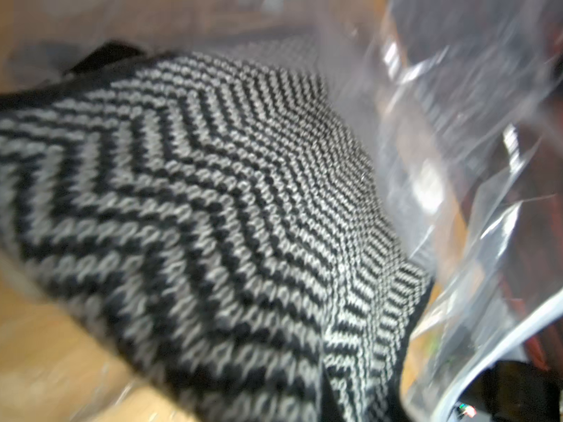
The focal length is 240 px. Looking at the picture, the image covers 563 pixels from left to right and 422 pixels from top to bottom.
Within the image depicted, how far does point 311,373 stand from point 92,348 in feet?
0.73

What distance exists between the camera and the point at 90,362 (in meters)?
0.19

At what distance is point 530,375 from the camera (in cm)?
29.3

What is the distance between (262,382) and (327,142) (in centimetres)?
12.0

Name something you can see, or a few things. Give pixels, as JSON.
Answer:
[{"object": "vacuum bag", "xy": [494, 174]}]

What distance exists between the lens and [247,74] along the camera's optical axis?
125 mm

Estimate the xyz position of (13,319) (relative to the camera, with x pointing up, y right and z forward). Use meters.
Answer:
(-0.073, -0.192, 0.176)

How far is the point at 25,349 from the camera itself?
0.578ft

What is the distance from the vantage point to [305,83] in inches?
5.98

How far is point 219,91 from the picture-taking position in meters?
0.11

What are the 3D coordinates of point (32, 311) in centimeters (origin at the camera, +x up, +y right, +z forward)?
(-6.9, -18.4, 18.1)

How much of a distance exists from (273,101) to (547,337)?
81.1 cm

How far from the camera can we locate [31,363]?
17.6 centimetres

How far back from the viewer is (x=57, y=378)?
0.594ft
